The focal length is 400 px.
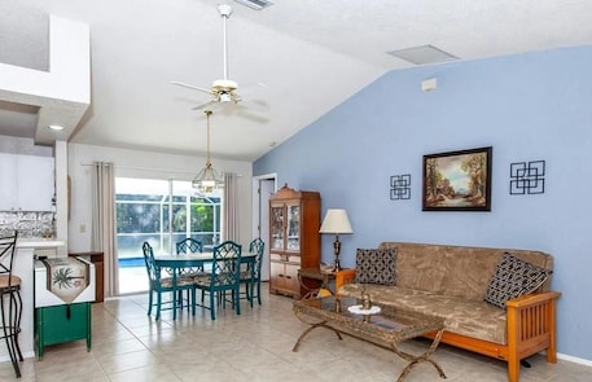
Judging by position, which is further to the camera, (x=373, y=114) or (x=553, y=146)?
(x=373, y=114)

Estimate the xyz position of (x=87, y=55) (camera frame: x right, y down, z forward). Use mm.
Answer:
(-1714, -1110, 3379)

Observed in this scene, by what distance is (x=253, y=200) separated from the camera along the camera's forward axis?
784cm

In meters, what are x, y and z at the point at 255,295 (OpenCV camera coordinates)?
(-0.64, 1.69, 6.32)

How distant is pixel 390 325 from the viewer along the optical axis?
2.93m

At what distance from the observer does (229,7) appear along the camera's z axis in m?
3.27

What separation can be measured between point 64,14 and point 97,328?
3.18 m

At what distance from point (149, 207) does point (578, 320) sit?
20.2 ft

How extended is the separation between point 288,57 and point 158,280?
3033 mm

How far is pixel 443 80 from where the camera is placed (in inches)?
178

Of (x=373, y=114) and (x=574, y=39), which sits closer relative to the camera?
(x=574, y=39)

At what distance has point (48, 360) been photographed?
3410 millimetres

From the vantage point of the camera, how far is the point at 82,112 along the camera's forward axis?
369 cm

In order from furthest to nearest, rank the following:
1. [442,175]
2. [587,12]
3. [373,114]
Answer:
[373,114]
[442,175]
[587,12]

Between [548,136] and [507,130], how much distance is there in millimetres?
392

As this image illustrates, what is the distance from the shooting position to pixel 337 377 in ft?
9.91

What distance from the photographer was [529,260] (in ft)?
11.7

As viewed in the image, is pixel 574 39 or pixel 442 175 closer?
pixel 574 39

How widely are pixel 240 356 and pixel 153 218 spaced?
4.09 metres

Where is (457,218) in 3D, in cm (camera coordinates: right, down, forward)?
(176, 30, 430)

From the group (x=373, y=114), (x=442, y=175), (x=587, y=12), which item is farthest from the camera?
(x=373, y=114)

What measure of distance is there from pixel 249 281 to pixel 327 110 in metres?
2.75

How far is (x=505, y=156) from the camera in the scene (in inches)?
155
